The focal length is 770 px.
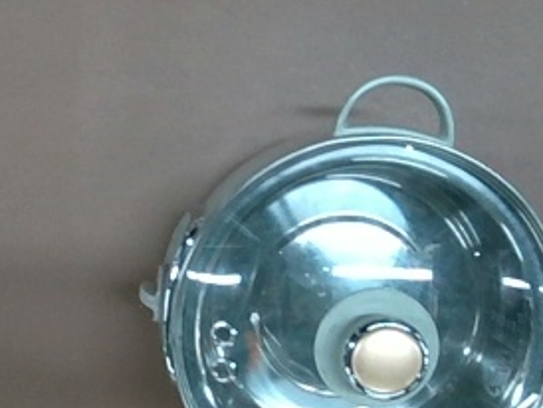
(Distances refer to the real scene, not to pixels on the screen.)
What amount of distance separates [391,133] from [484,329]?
0.159m

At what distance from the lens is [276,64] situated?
0.584m

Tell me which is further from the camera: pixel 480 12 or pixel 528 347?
pixel 480 12

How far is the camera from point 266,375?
21.19 inches

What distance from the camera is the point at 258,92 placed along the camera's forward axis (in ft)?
1.916

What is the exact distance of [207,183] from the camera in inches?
23.02

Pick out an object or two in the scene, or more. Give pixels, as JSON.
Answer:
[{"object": "glass lid", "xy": [369, 329]}]

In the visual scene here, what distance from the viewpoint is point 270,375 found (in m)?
0.540

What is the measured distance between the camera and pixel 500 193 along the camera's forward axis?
0.459 metres

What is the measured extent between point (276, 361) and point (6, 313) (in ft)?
0.704

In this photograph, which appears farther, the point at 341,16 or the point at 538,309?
the point at 341,16

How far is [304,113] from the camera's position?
0.587 meters

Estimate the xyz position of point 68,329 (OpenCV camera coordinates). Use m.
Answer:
(-0.159, 0.098, 0.582)

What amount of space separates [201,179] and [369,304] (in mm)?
202

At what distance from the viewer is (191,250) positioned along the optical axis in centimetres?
46.3

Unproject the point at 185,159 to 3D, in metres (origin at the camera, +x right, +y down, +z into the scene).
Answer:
(-0.066, -0.033, 0.583)

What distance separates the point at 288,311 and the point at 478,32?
24.8cm

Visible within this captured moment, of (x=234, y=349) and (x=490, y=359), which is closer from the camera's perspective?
(x=234, y=349)
